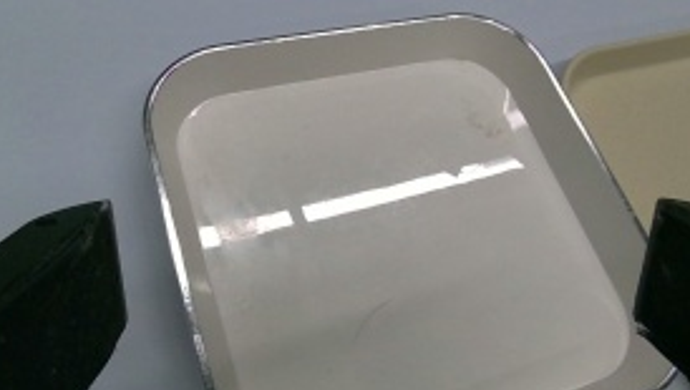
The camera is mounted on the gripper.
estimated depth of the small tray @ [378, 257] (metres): 0.183
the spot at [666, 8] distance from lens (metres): 0.269
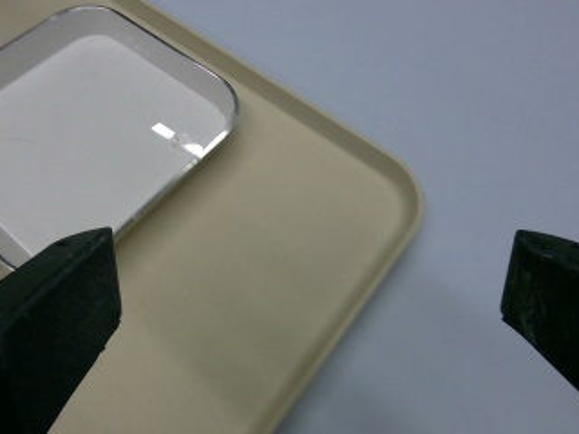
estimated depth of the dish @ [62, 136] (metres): 0.230
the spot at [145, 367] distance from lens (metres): 0.179
